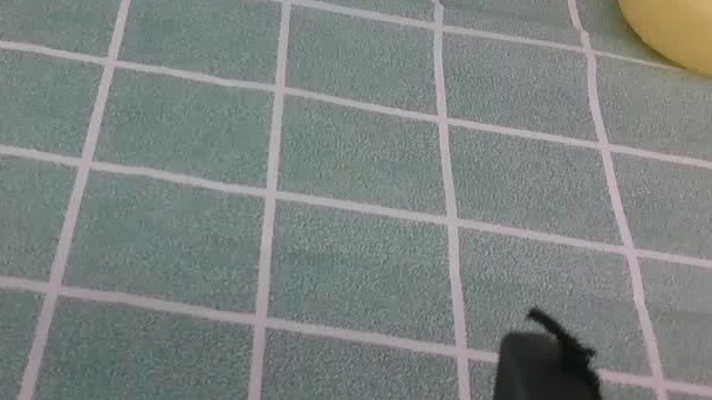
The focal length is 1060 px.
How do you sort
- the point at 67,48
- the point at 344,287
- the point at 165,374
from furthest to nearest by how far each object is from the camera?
the point at 67,48 > the point at 344,287 > the point at 165,374

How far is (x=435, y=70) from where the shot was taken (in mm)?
313

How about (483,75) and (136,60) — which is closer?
(136,60)

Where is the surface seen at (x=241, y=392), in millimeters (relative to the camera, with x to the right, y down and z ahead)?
(-25, 41, 228)

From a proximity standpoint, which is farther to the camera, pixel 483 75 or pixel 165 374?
pixel 483 75

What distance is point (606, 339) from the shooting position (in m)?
0.264

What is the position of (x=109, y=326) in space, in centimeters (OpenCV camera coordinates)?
(-5.4, 2.8, 22.9)

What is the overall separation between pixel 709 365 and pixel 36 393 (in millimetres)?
158

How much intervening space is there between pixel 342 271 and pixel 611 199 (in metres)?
0.085

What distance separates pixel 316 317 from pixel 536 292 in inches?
2.27

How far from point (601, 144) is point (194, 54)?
0.389ft

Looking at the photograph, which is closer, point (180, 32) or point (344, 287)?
point (344, 287)

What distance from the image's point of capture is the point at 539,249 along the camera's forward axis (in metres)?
0.277

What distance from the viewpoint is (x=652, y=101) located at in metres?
0.328

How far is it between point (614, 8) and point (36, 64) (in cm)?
19.1

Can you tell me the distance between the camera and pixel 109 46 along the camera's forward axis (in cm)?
28.6

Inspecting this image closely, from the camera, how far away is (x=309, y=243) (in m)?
0.259

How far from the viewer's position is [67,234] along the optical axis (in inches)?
9.53

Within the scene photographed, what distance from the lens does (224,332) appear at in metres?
0.236

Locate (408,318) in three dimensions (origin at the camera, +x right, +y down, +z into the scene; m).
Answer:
(0.012, 0.028, 0.252)

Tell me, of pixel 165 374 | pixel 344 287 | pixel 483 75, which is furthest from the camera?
pixel 483 75

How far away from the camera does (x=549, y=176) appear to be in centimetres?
29.6

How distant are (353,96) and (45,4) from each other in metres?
0.091
